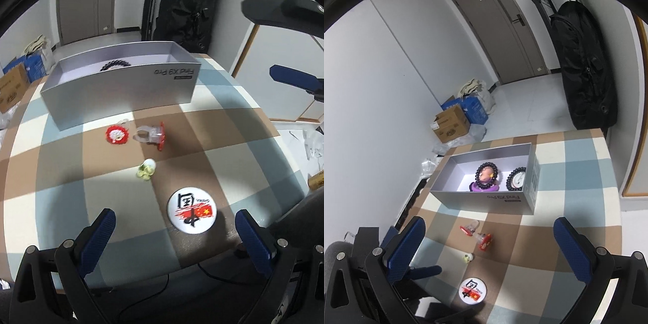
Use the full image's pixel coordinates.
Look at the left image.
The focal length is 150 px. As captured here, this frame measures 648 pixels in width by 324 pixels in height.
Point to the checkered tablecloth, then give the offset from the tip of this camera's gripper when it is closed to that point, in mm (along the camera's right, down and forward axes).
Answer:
(63, 189), offset (-107, -16, -2)

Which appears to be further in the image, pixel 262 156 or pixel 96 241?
pixel 262 156

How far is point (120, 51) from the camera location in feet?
0.594

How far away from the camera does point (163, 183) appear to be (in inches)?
5.43

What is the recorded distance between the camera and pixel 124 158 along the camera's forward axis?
5.82 inches

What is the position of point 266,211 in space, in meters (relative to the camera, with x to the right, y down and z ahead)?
(0.110, 0.051, 0.128)

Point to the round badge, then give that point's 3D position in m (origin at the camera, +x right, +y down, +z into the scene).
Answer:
(191,210), at (0.024, 0.040, 0.120)

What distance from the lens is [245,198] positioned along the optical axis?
13.5 centimetres

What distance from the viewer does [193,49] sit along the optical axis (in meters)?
0.402

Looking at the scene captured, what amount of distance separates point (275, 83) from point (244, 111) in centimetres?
47.3

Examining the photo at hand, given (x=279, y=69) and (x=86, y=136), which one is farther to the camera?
(x=86, y=136)

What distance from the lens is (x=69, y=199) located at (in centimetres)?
12.2

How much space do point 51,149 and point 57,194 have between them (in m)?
0.059

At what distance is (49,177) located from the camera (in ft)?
0.426

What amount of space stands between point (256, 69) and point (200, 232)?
538 mm

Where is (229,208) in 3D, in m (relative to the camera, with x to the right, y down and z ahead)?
(0.063, 0.043, 0.129)

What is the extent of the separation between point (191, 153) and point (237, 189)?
0.197 feet

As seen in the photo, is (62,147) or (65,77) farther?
(65,77)

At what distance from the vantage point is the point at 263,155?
0.542 ft
